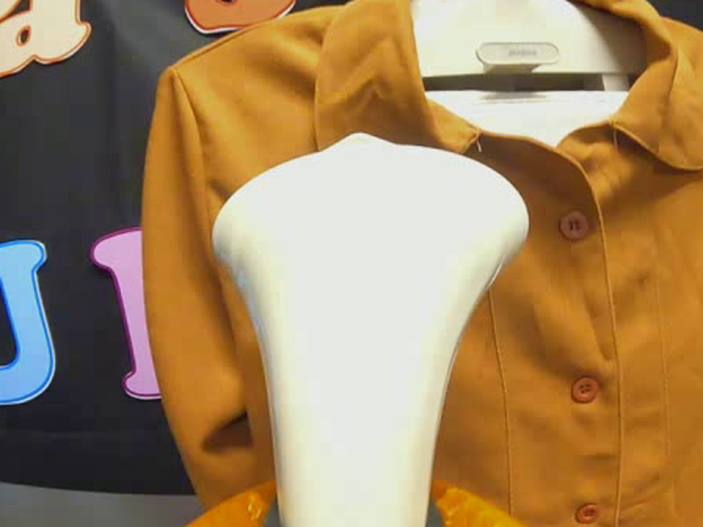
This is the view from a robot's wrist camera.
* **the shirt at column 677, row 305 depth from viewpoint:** 25 centimeters
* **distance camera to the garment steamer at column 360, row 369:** 12 centimeters
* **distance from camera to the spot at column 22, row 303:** 75 centimeters
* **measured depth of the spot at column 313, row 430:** 11 centimeters
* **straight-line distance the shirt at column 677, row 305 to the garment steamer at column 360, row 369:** 22 centimeters
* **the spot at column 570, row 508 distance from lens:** 25 centimeters
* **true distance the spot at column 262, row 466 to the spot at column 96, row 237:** 65 centimeters
